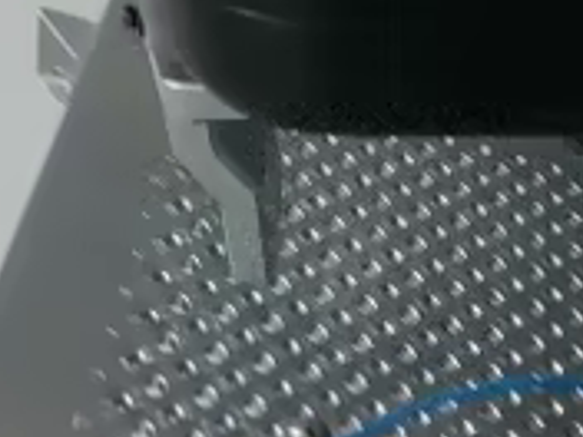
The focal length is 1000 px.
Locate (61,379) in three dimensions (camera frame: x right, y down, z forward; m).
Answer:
(-0.089, 0.062, 0.399)

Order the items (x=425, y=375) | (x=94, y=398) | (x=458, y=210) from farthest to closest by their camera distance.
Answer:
1. (x=458, y=210)
2. (x=425, y=375)
3. (x=94, y=398)

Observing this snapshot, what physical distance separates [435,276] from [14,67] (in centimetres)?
23.2

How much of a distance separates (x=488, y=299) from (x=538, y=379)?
0.045m

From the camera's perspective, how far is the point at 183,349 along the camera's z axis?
0.417 meters

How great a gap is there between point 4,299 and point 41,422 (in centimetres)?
5.5

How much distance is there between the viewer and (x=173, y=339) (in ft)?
1.376

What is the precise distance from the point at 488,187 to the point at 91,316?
20.6 centimetres

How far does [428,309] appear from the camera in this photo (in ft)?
1.481

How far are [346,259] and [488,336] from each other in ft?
0.243

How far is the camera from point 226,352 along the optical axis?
1.378 feet

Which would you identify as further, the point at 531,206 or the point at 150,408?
the point at 531,206

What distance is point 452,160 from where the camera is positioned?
1.662 ft

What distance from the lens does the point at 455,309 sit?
45.4cm

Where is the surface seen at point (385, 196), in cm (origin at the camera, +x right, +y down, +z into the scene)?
(4.6, -1.0, 48.4)

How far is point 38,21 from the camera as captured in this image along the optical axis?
1.727 ft

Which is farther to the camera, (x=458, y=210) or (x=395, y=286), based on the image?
(x=458, y=210)

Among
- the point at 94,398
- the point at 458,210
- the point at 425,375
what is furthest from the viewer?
the point at 458,210

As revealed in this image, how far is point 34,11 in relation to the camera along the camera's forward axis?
1.772ft

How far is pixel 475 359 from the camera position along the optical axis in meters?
0.442

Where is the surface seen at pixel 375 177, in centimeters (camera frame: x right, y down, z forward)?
(4.1, -2.0, 49.0)

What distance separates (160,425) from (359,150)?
0.569ft
